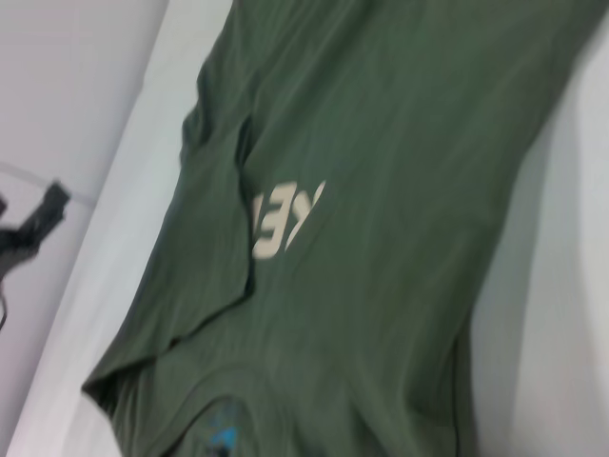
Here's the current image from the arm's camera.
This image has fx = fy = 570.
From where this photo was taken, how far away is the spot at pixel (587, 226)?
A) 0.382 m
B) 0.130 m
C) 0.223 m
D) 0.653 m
C

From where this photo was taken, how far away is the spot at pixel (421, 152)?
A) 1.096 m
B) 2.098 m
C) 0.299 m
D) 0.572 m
C

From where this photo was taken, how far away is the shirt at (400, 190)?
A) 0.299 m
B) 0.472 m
A

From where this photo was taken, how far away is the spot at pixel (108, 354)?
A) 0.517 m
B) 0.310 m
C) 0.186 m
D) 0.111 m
A

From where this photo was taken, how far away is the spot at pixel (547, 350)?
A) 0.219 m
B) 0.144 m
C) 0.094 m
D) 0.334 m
A

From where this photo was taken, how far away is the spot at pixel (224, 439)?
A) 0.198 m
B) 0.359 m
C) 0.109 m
B

